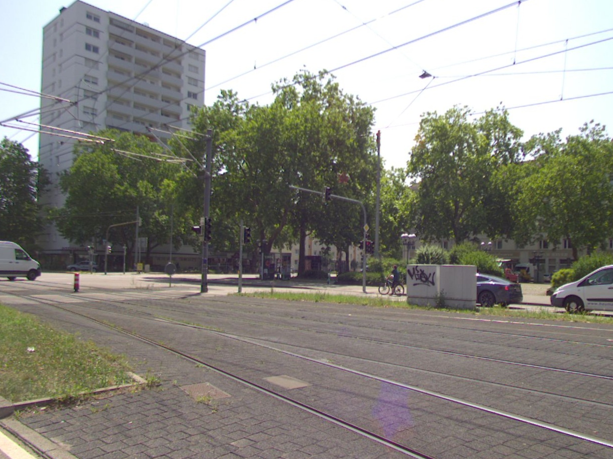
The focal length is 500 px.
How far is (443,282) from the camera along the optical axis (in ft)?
52.6

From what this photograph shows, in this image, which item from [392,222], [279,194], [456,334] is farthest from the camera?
[392,222]

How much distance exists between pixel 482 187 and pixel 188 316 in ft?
192

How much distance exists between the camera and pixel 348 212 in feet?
164

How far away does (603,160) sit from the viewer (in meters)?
52.9

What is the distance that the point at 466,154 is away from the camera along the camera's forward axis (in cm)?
6485

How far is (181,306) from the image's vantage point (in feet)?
51.7

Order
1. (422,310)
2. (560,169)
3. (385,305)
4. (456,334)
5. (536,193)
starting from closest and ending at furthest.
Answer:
1. (456,334)
2. (422,310)
3. (385,305)
4. (560,169)
5. (536,193)

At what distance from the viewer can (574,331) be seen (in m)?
11.0

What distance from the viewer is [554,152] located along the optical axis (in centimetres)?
5501

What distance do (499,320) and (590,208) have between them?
1712 inches

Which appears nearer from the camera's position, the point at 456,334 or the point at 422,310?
the point at 456,334

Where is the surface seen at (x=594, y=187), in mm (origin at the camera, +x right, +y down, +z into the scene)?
(30172, -4346, 50479)

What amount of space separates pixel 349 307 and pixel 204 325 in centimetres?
662

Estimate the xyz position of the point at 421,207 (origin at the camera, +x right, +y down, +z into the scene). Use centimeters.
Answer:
(1487, -274, 6321)

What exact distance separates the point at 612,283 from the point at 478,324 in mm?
8214

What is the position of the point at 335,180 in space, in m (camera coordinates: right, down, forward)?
(2.83, -4.59, 47.72)

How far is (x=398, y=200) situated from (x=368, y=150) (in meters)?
32.7

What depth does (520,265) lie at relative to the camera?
65149 mm

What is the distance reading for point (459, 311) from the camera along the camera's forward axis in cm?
1494

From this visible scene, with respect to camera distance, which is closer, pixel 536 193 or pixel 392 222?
pixel 536 193

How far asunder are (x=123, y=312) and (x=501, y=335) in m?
9.66
